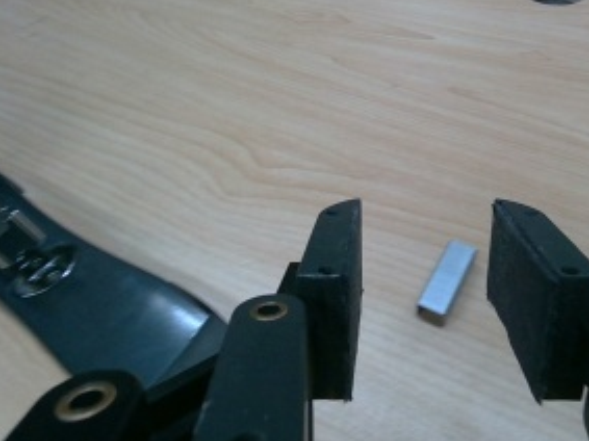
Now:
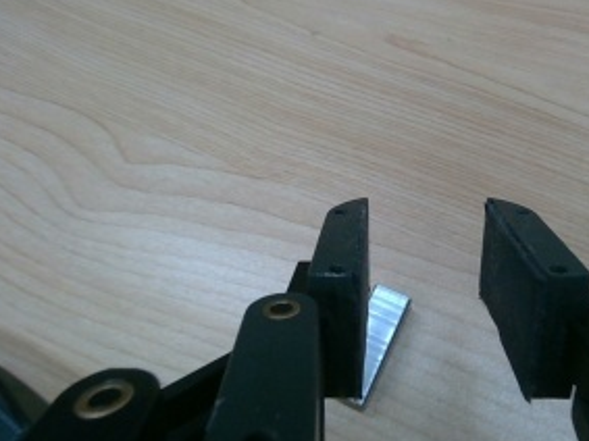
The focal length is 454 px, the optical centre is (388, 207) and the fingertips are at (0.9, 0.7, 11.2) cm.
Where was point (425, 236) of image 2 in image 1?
[483, 217]
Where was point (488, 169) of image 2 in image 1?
[530, 174]
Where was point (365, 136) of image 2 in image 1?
[436, 151]
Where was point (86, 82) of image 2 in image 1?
[229, 116]
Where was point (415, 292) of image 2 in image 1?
[478, 248]
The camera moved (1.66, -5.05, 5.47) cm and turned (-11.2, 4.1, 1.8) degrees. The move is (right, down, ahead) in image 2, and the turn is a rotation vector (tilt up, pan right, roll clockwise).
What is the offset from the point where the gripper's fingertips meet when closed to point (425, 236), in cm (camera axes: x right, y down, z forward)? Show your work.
In image 1: (483, 217)
Lens distortion: small
With the camera's turn undone = (483, 217) rotated by (11.2, -4.1, -1.8) degrees = (450, 125)
Parallax in y = 125 - 236 = -111 px
Pixels from centre = 125 - 207 = -82 px
Depth = (focal length * move down - pixels from centre * move ahead) / parallax = (454 * (-5.05) - (-82) * 5.47) / (-111) = (-2292.7 - (-448.54)) / (-111) = -1844.16 / (-111) = 16.6 cm
Right of the camera = (x - centre x) * depth / focal length = (425 - 388) * 16.6 / 454 = 1.4 cm
Down from the camera = (y - centre y) * depth / focal length = (236 - 207) * 16.6 / 454 = 1.1 cm
Offset = (right, down, depth) - fingertips = (1.4, 1.1, 16.6) - (0.9, 0.7, 11.2) = (0.5, 0.4, 5.4) cm
Between the fingers? no
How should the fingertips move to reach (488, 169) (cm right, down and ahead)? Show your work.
In image 1: (530, 174)
Lens distortion: small
With the camera's turn undone = (530, 174) rotated by (11.2, -4.1, -1.8) degrees = (497, 80)
Parallax in y = 80 - 169 = -89 px
Pixels from centre = 80 - 207 = -127 px
Depth = (focal length * move down - pixels from centre * move ahead) / parallax = (454 * (-5.05) - (-127) * 5.47) / (-89) = (-2292.7 - (-694.69)) / (-89) = -1598.01 / (-89) = 18.0 cm
Right of the camera = (x - centre x) * depth / focal length = (488 - 388) * 18.0 / 454 = 4.0 cm
Down from the camera = (y - centre y) * depth / focal length = (169 - 207) * 18.0 / 454 = -1.5 cm
Offset = (right, down, depth) - fingertips = (4.0, -1.5, 18.0) - (0.9, 0.7, 11.2) = (3.1, -2.2, 6.8) cm
Between the fingers? no
